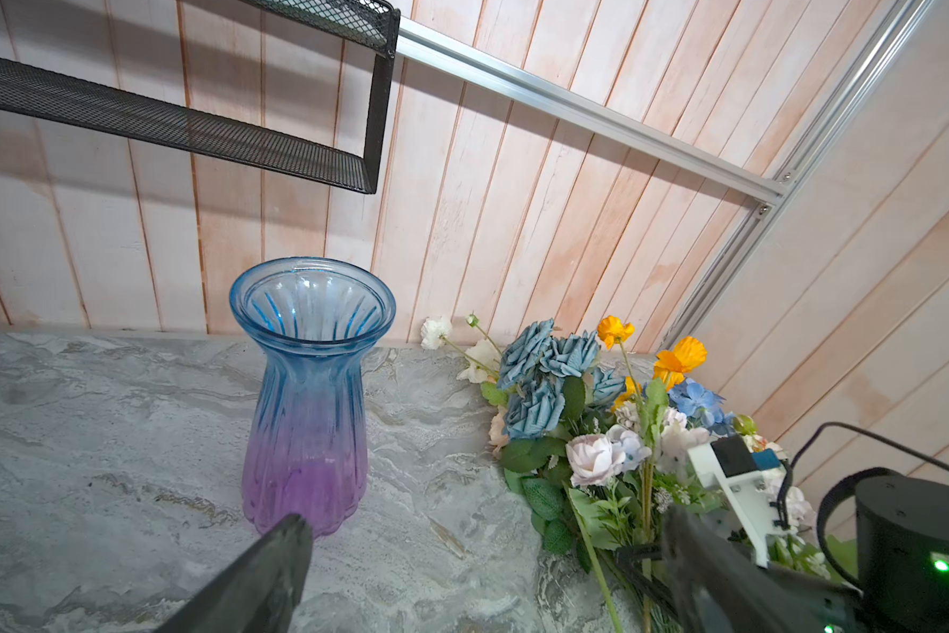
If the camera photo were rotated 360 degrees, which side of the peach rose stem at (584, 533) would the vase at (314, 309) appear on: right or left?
Left.
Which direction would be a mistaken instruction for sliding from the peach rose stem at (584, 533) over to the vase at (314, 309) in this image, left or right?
Right.
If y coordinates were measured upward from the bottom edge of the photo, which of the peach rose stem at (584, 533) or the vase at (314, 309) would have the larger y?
The vase.
